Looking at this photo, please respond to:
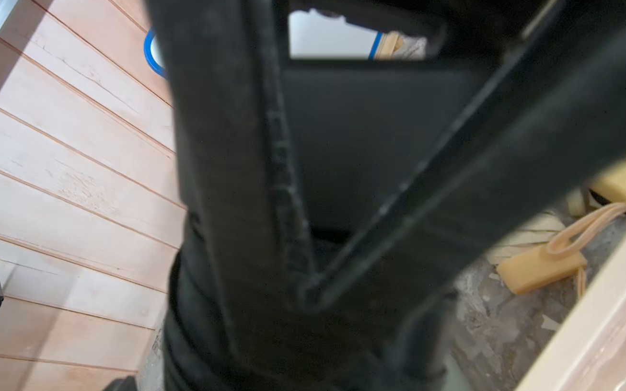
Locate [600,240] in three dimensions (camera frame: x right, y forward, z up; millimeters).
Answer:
(219, 288, -34)

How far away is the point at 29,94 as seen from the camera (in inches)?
14.92

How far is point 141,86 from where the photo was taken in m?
0.491

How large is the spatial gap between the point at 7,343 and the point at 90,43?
41.1cm

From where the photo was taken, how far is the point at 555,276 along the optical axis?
0.900 ft

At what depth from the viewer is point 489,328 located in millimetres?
296

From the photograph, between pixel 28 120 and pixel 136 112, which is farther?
pixel 136 112

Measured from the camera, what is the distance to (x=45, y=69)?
0.391 m

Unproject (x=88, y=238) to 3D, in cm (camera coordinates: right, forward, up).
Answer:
(-34.3, 44.5, -6.2)

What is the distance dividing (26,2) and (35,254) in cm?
31.3

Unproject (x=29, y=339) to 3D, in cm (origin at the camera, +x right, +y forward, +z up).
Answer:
(-40.0, 39.4, -19.1)

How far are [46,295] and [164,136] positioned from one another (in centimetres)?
28.8

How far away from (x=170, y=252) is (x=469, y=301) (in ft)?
1.521

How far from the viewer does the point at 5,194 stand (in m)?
0.364

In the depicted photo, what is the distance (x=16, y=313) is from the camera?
380 mm

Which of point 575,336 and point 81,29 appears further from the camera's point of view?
point 81,29

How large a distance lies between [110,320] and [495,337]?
521 mm

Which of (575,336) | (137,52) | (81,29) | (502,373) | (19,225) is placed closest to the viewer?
(575,336)

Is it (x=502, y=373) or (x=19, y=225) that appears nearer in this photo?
(x=502, y=373)

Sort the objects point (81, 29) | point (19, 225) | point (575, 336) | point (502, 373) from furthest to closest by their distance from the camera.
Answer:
point (81, 29)
point (19, 225)
point (502, 373)
point (575, 336)

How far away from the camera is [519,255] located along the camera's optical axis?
286mm

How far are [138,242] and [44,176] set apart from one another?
0.166 meters

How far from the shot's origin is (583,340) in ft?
0.706
